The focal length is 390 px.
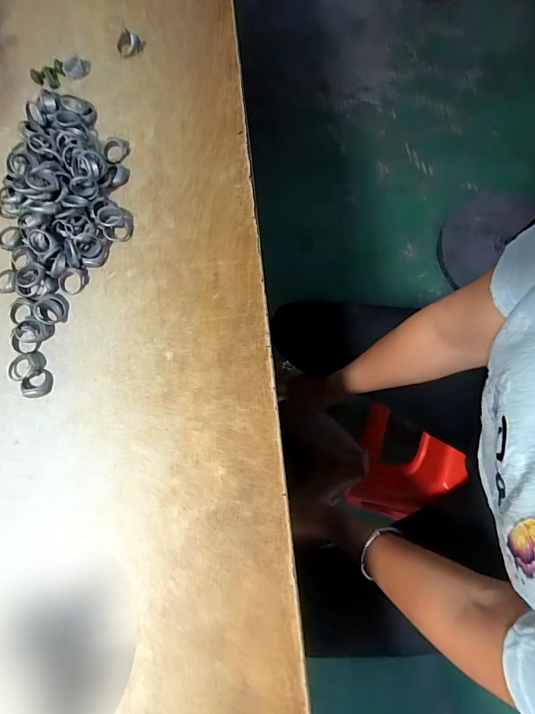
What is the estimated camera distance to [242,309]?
32.6 centimetres

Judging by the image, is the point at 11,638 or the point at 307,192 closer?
the point at 11,638

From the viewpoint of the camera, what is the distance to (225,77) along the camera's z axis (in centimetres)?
39.3

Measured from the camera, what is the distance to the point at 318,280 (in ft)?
3.938

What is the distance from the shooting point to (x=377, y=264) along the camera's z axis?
1210 mm

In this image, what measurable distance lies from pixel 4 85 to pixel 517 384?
544 mm

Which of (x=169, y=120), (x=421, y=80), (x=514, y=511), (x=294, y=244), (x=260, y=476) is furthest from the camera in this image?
(x=421, y=80)

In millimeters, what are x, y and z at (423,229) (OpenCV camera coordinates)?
(488, -398, 1208)

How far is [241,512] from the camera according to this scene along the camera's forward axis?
0.287 m

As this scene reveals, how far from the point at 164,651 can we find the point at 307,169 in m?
1.460

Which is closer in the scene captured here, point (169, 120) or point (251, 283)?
point (251, 283)

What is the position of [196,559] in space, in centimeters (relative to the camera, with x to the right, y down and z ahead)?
(-5.2, 14.7, 27.8)

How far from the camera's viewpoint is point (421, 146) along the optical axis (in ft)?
4.228

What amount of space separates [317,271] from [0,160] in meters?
0.943

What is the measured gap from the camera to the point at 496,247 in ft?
3.693

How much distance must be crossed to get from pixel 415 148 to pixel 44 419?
4.563 ft

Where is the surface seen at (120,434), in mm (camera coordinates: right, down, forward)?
(-114, 60, 296)

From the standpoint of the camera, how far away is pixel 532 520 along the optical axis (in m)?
0.227

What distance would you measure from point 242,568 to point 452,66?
1.786 metres

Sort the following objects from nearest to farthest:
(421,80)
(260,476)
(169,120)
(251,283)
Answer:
(260,476)
(251,283)
(169,120)
(421,80)

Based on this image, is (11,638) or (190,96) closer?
(11,638)

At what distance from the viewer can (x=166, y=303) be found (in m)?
0.327

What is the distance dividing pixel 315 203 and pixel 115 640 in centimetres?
127.1
